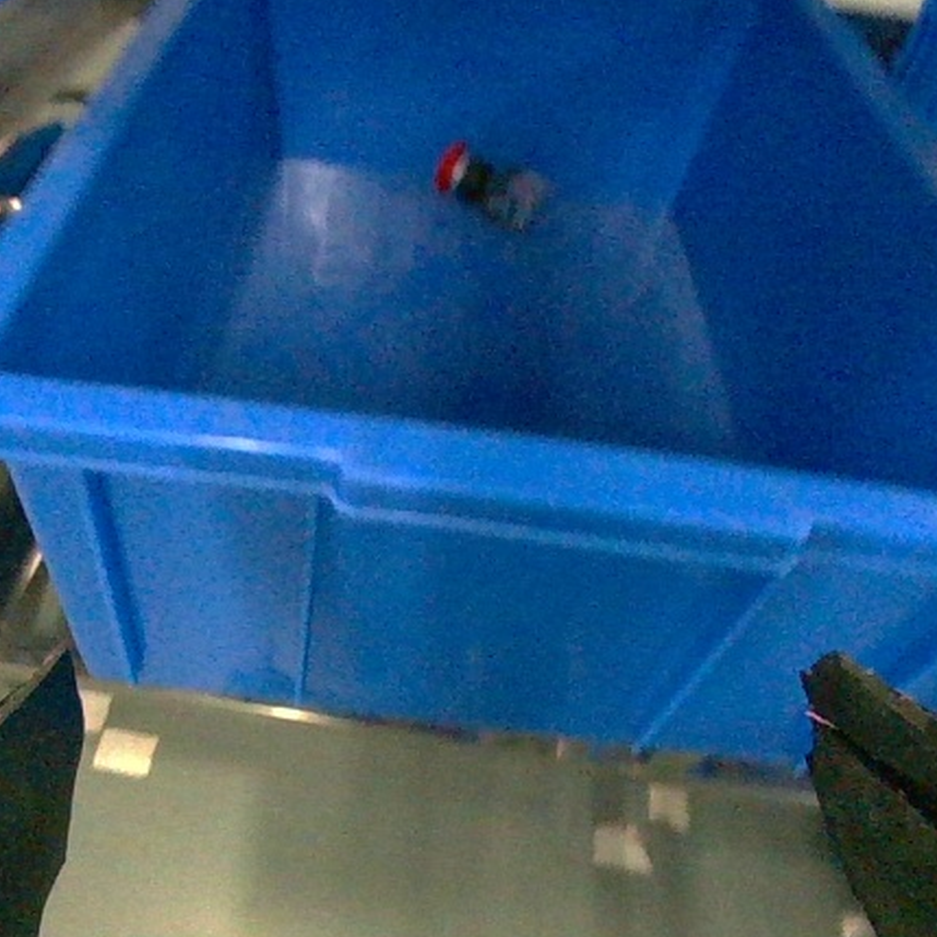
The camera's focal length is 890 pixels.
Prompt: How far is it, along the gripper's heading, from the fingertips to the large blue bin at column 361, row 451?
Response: 13.1 centimetres

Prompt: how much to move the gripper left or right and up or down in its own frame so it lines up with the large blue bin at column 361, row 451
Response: left 0.6 centimetres, down 3.4 centimetres

